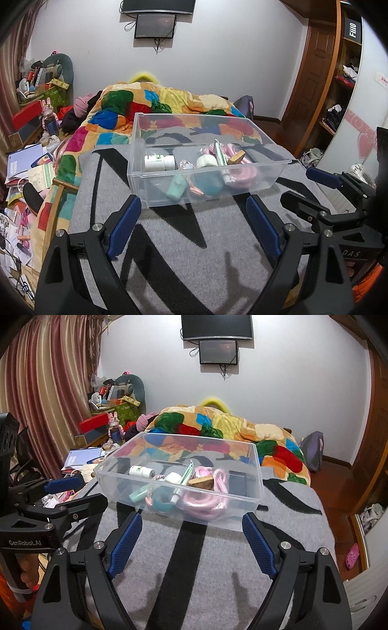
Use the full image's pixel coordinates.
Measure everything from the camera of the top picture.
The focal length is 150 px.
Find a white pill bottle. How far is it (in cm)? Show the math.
Location: (159, 162)
Edge pixels: (144, 163), (175, 161)
Apparent span = √((175 − 144)² + (163 − 161)²) = 31 px
True span ≈ 4.9 cm
Depth = focal length × true span ÷ apparent span = 150 × 4.9 ÷ 31 = 23.7 cm
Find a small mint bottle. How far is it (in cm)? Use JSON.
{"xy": [177, 190], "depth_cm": 18.3}
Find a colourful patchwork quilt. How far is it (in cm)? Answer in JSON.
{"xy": [117, 101], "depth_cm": 58.8}
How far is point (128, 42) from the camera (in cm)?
108.6
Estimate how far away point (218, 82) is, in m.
1.665
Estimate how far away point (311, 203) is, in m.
0.096
